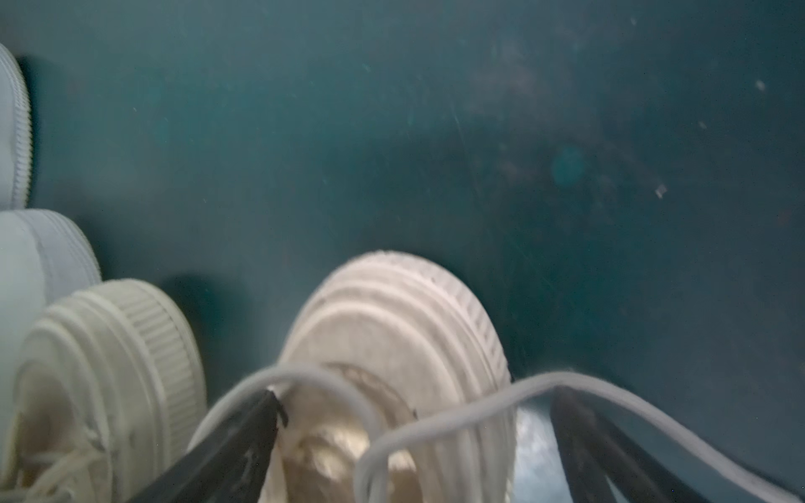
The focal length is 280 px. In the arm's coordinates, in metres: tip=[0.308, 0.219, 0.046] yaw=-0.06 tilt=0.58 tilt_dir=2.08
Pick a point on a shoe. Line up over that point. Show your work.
Shoe: pixel (110, 392)
Spot straight below the gripper: (405, 410)
Error right in the picture ~ -0.145 m
Error up in the picture ~ -0.013 m (measured parallel to the ground, though from here the point appears above the landing spot)
Picture right, in the arm's axes = (cos(yaw), sin(yaw)) = (cos(-0.06), sin(-0.06)) = (0.998, -0.060)
Picture up, in the arm's axes = (-sin(yaw), cos(yaw)) = (0.060, 0.998)
Move = error right * picture right + error up * picture up = -0.145 * (0.998, -0.060) + (-0.013) * (0.060, 0.998) = (-0.145, -0.004) m
New position = tip + move = (0.308, 0.219) + (-0.145, -0.004) = (0.163, 0.215) m
Length of the move = sqrt((-0.145)**2 + (-0.004)**2) = 0.145 m
Lined up already (within 0.02 m)? 0.145 >= 0.02, so no
